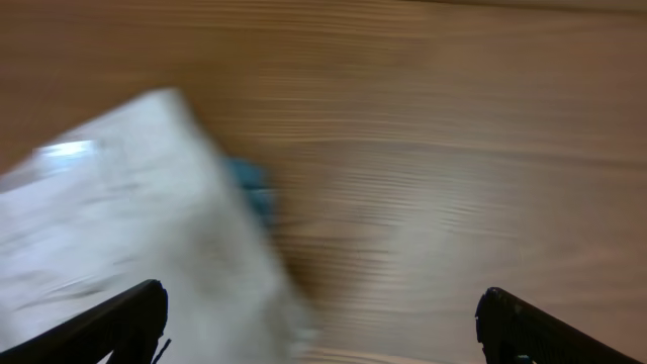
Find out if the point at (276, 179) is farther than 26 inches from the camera no
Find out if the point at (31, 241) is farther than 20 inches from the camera no
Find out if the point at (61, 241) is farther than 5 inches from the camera yes
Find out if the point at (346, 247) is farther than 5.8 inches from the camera yes
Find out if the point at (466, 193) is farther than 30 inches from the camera no
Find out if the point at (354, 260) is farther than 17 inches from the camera no
